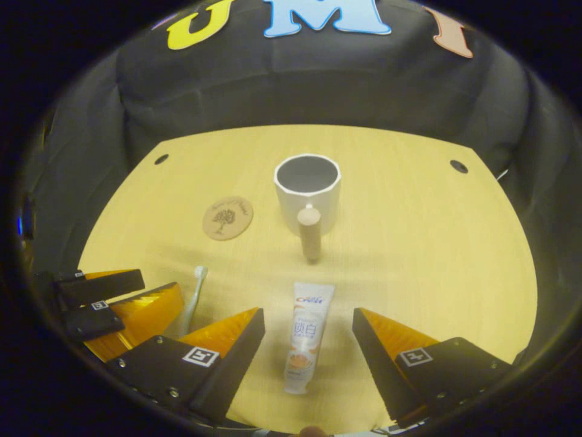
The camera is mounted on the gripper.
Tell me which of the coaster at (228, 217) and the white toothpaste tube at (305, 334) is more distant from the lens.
the coaster
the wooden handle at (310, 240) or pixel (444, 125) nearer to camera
the wooden handle at (310, 240)
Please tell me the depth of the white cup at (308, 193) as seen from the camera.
19 cm
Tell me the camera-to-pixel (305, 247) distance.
21 cm
